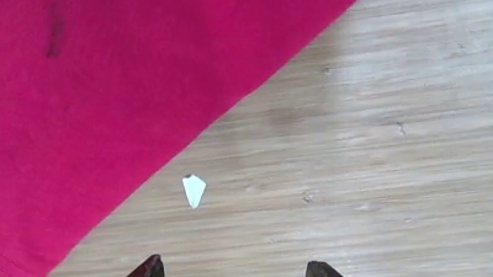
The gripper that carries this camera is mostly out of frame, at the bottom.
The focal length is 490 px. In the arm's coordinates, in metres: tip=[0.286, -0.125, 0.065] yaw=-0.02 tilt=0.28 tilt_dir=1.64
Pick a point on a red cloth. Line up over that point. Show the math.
Red cloth: at (43, 52)
Going straight down, the gripper lands at: (242, 177)
Gap right in the picture: about -0.068 m
Gap up in the picture: about 0.050 m
Picture right, in the arm's axes = (cos(yaw), sin(yaw)) = (cos(-0.02), sin(-0.02)) = (1.000, -0.020)
Picture up, in the arm's axes = (-sin(yaw), cos(yaw)) = (0.020, 1.000)
Move = gap right * picture right + gap up * picture up = -0.068 * (1.000, -0.020) + 0.050 * (0.020, 1.000) = (-0.067, 0.051) m
Goal = tip + move = (0.286, -0.125) + (-0.067, 0.051) = (0.219, -0.074) m
Length of the move = sqrt((-0.067)^2 + 0.051^2) = 0.084 m
Already lined up (within 0.02 m)? 0.084 >= 0.02, so no
